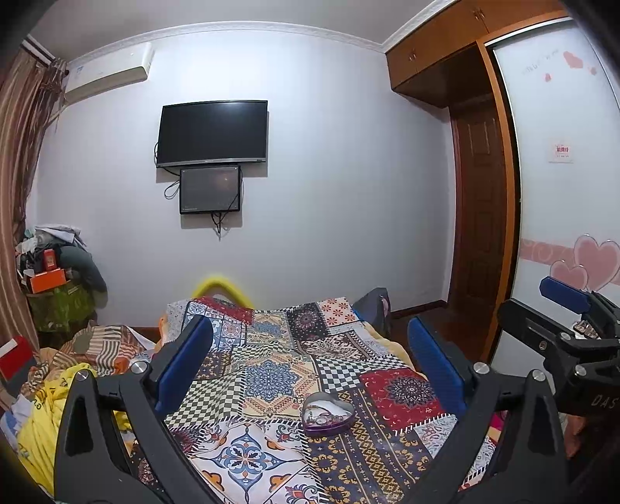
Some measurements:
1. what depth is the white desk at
There isn't a white desk in this view.
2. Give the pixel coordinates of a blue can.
No blue can in view, so I can't say.
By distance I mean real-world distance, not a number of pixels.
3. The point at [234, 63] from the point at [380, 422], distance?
approx. 2053 mm
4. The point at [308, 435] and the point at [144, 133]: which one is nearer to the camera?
the point at [308, 435]
